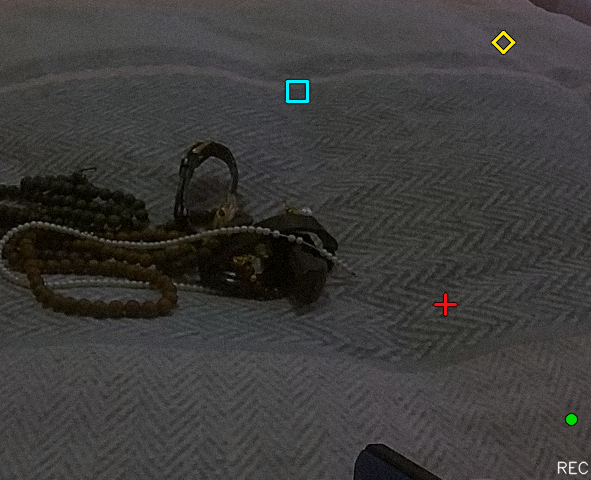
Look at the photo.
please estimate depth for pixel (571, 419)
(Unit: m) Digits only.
0.224
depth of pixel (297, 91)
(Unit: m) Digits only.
0.508
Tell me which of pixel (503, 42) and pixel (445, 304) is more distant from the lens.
pixel (503, 42)
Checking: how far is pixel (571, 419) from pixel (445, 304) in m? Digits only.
0.095
